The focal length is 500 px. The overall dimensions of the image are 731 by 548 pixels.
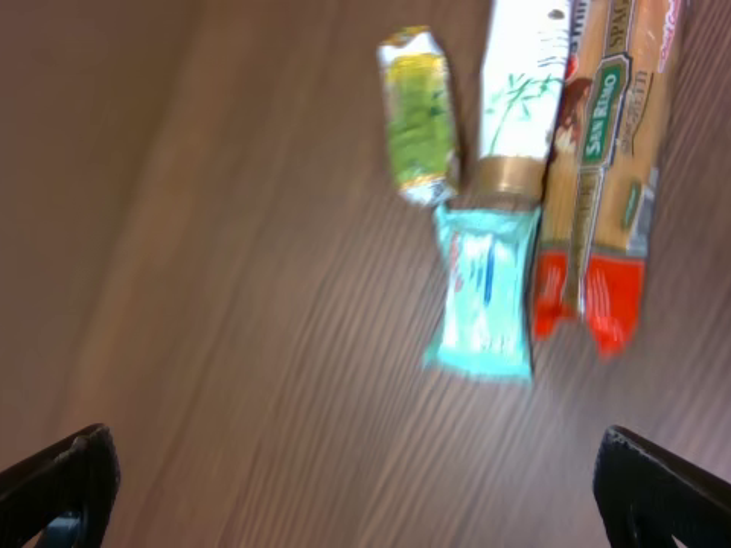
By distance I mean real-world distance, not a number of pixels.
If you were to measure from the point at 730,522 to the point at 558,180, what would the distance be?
0.316 meters

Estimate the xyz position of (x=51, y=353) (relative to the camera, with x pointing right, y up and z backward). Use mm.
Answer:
(-344, -87, -529)

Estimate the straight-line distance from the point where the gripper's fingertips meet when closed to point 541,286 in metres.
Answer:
0.289

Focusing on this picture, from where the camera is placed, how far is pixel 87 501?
0.084m

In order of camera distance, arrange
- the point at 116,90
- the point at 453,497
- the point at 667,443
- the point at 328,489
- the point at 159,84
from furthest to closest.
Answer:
the point at 159,84 → the point at 116,90 → the point at 328,489 → the point at 453,497 → the point at 667,443

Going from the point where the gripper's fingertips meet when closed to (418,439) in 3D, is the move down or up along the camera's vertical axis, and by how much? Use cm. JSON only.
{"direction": "down", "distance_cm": 10.4}

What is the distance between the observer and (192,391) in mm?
501

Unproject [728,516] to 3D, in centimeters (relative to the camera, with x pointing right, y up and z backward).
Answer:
(4.6, -3.1, -6.3)

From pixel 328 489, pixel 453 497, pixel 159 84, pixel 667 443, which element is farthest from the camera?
pixel 159 84

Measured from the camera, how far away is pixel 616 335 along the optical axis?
0.330 meters

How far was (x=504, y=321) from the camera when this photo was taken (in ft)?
1.203

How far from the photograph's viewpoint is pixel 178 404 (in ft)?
1.661

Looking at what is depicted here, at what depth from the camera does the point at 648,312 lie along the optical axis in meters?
0.359

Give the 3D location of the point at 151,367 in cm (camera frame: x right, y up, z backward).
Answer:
(-22.9, -10.0, -52.1)

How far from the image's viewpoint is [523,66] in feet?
1.149

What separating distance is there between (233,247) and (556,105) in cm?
31.7

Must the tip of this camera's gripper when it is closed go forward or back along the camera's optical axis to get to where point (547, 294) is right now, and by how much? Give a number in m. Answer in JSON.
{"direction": "forward", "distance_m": 0.253}

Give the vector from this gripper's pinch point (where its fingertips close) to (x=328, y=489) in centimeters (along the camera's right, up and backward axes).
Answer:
(-3.1, -15.8, -34.6)

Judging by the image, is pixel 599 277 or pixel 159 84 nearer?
pixel 599 277

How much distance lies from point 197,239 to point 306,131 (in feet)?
0.527

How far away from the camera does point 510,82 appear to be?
0.352m

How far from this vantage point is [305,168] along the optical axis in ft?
1.541

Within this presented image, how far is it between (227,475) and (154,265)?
23.2 centimetres

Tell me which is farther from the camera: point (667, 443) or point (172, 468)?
point (172, 468)

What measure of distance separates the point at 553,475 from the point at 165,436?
376 millimetres

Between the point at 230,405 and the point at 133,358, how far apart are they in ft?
0.444

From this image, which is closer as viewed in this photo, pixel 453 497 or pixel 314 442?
pixel 453 497
